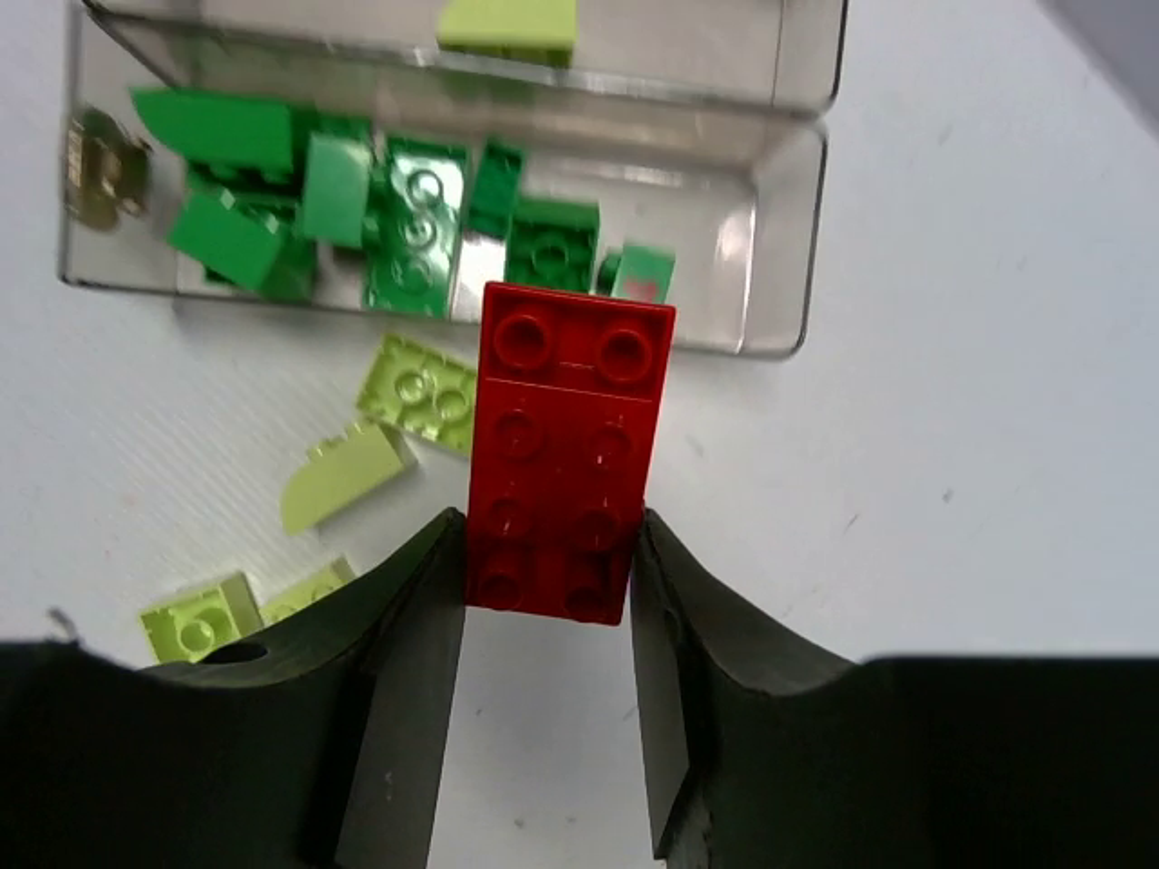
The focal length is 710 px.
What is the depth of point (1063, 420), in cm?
30.5
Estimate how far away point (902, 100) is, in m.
0.288
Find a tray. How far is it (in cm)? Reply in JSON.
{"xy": [710, 176], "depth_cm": 28.3}
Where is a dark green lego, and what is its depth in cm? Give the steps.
Pixel: (553, 236)
Edges: (508, 237), (594, 249)
Size in the image = √((594 − 508)² + (249 − 237)²) = 87 px
Physical size ≈ 3.1 cm
Distance = focal length × physical size ÷ size in the image = 710 × 3.1 ÷ 87 = 25.3 cm
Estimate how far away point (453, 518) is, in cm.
13.5
